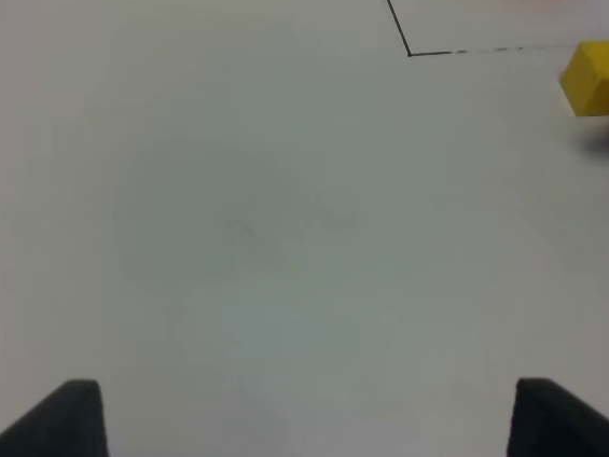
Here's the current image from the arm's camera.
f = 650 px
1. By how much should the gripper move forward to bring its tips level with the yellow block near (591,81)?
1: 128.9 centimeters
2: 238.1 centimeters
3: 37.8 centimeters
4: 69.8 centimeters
3
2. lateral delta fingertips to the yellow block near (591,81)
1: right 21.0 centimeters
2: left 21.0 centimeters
1
